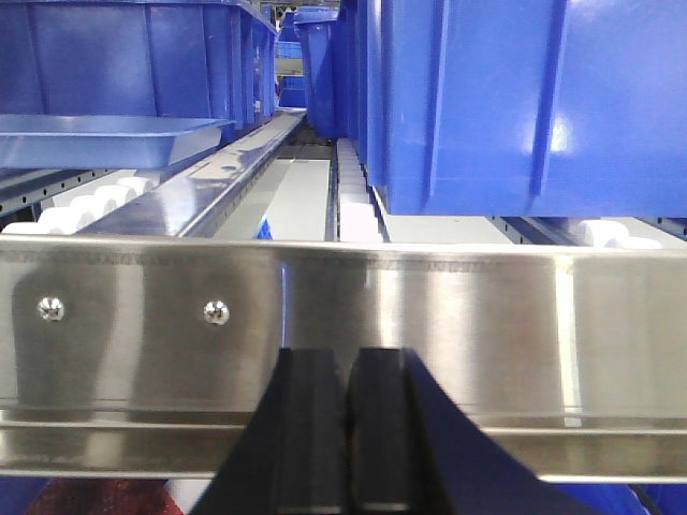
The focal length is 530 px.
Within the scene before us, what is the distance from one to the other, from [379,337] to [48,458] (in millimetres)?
130

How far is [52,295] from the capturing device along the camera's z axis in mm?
191

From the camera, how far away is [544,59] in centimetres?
28.1

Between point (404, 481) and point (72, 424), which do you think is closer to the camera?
point (404, 481)

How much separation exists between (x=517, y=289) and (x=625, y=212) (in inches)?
6.30

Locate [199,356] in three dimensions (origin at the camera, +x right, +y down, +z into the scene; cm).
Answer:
(-5.4, 4.4, 19.9)

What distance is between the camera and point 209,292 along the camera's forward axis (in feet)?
0.644

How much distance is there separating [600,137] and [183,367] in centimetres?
25.0

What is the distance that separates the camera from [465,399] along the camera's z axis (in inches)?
8.20

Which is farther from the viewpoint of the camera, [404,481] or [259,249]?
[259,249]

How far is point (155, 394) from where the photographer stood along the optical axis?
20.2 centimetres

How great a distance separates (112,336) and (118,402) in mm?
28

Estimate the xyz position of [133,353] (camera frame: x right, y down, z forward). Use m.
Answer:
(-0.077, 0.042, 0.197)

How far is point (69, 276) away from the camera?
0.192m

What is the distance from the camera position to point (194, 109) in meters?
0.642

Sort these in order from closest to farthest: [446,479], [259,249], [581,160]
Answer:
[446,479]
[259,249]
[581,160]

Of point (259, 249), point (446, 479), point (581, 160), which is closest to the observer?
point (446, 479)

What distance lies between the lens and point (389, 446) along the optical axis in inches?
3.29

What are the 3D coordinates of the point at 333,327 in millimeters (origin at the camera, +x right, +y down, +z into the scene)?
(-4, 33, 199)

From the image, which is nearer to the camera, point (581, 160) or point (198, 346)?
point (198, 346)

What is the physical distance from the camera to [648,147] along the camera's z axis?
0.994ft

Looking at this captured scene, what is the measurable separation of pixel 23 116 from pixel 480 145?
0.495 meters

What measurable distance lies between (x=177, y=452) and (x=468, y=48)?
9.15 inches
